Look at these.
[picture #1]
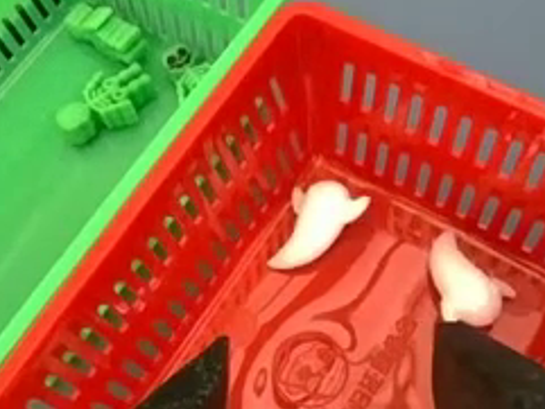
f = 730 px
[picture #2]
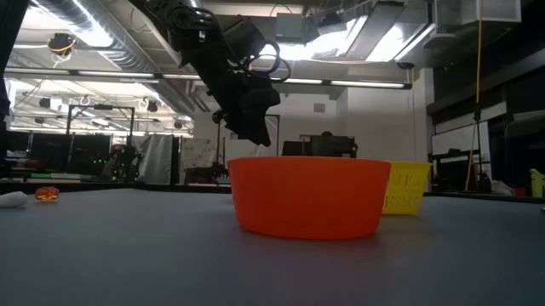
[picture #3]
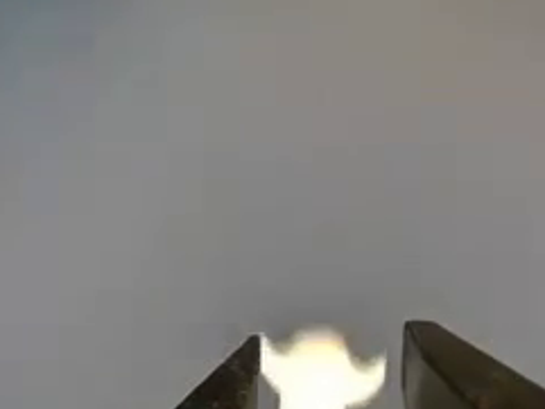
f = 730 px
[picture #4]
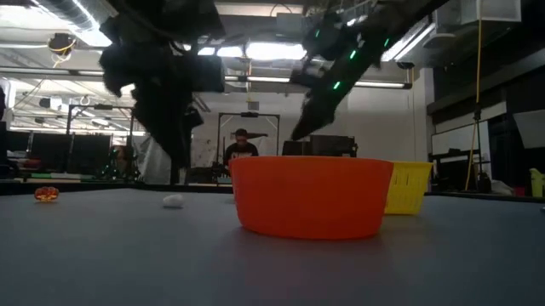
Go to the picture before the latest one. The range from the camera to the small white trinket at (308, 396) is 0.16 m.
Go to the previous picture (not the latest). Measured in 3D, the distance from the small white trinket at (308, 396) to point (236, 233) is 0.04 m.
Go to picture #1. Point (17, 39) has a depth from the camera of 0.26 m.
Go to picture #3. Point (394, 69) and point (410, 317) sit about 0.06 m from each other.
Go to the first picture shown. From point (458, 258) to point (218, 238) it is 0.07 m.
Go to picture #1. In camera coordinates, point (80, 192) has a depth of 0.24 m.
